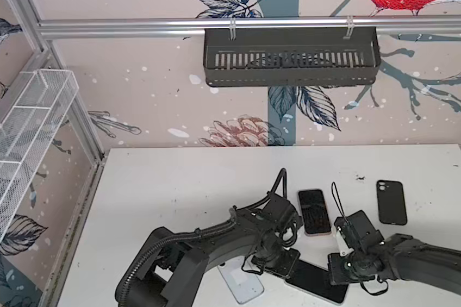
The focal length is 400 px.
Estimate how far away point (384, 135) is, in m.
1.237
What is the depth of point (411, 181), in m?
1.163
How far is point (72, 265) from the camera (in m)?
0.992
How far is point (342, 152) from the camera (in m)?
1.232
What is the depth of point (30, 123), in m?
0.875
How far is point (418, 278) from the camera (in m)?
0.632
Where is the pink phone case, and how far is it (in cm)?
(316, 217), 108.5 cm
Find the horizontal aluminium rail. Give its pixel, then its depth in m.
(295, 24), 0.972 m
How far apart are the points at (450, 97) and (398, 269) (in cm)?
69.1
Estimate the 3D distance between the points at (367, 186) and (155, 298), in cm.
77.7
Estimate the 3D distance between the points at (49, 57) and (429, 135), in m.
1.090
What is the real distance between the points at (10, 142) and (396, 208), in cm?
94.3
